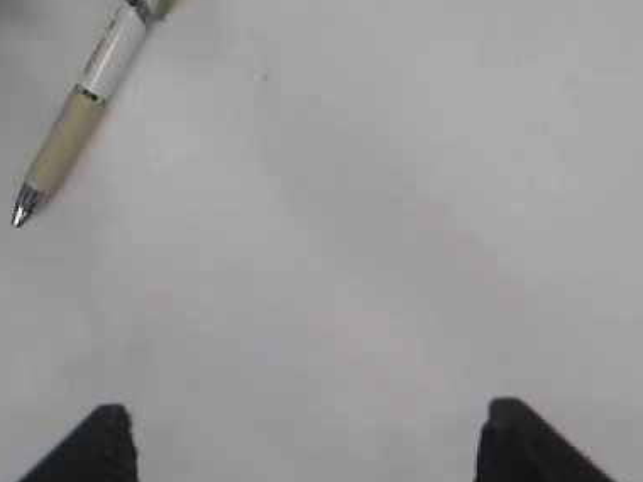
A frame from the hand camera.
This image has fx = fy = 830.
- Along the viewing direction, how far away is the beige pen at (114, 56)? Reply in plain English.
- It's about 29.0 cm away.
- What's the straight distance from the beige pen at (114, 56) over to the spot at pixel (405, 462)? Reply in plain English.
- Approximately 18.3 cm.
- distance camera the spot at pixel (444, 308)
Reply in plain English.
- The camera is 30.8 cm from the spot at pixel (444, 308).
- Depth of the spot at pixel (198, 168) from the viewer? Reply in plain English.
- It's about 30.2 cm away.
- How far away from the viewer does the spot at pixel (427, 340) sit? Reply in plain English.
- Estimated at 31.0 cm.
